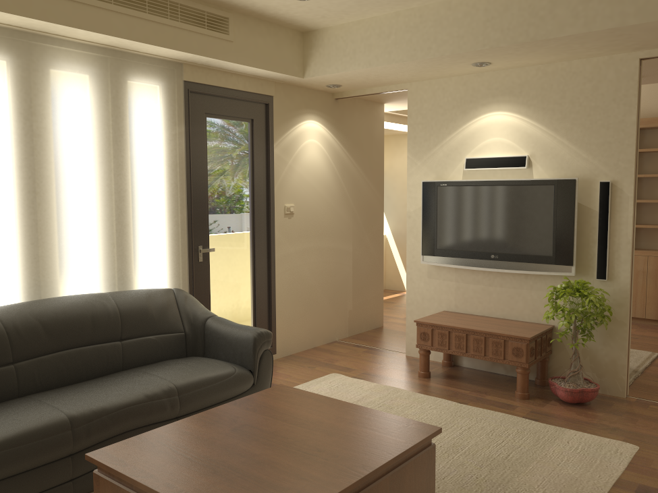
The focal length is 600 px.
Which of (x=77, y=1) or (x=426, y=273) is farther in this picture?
(x=426, y=273)

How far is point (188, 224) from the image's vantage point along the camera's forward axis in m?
4.84

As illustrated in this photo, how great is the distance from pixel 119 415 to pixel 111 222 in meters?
1.57

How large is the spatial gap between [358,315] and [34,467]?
420 centimetres

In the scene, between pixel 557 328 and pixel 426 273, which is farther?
pixel 426 273

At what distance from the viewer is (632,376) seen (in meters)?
5.06

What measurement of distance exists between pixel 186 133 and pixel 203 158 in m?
0.26

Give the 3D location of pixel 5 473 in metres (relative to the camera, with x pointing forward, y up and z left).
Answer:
(2.80, -1.06, 1.51)

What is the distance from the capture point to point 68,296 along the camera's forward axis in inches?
151

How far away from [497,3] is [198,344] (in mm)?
3220

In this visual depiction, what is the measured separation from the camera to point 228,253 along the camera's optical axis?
5.25 m

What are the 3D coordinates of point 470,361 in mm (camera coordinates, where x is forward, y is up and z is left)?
(5385, -1035, -1272)

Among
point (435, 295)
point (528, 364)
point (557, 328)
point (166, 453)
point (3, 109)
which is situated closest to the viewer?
point (166, 453)

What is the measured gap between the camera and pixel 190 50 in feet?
14.4

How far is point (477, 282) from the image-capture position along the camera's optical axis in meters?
5.28

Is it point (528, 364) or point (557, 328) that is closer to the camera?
point (528, 364)

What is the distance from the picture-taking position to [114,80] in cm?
425

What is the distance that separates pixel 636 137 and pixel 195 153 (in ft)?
11.1

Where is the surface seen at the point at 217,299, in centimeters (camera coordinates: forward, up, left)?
(518, -46, 96)

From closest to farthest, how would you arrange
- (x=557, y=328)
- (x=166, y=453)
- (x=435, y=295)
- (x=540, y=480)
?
1. (x=166, y=453)
2. (x=540, y=480)
3. (x=557, y=328)
4. (x=435, y=295)

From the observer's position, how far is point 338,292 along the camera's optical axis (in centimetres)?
641

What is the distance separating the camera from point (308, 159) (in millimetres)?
5922

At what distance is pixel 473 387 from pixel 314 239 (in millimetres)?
2163
